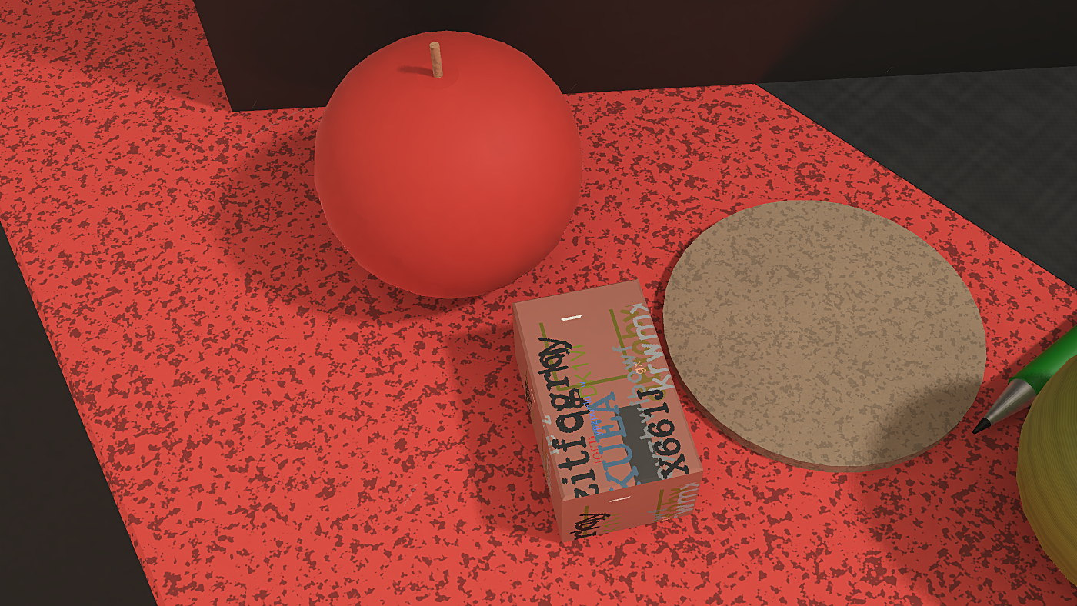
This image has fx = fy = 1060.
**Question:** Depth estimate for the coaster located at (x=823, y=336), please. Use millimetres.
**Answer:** 312 millimeters

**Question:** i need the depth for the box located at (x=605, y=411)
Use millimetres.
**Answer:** 272 millimeters

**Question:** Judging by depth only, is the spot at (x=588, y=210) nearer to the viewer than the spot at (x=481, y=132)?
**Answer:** no

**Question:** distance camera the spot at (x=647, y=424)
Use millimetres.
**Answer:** 270 millimeters

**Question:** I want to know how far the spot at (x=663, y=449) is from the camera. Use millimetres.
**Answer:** 266 millimeters

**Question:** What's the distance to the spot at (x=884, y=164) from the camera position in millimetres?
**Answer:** 355 millimeters

